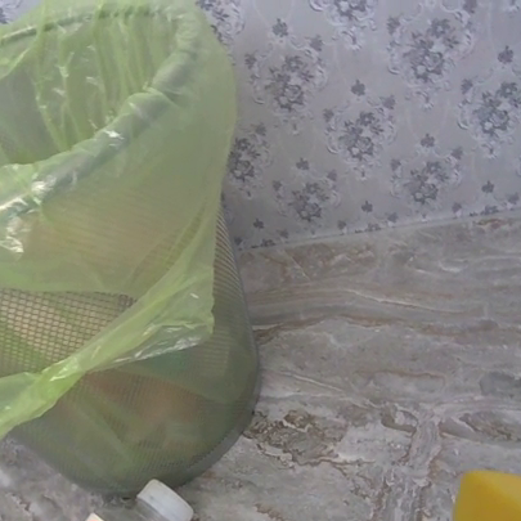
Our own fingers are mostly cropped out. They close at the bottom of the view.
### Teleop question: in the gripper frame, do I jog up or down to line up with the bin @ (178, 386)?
down

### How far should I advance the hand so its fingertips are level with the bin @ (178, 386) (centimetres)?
21

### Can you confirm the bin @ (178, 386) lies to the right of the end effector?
no

